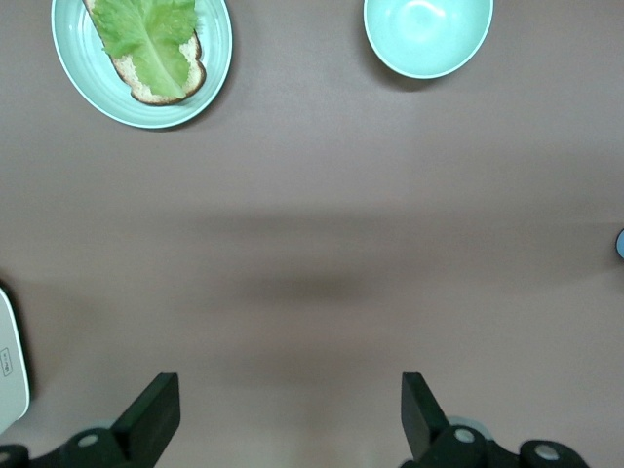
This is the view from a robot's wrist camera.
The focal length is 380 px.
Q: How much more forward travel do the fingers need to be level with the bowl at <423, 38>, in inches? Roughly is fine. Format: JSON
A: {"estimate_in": 11}
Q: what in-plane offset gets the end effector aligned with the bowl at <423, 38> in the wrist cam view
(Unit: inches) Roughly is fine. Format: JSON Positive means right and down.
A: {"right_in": 5, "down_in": -10}
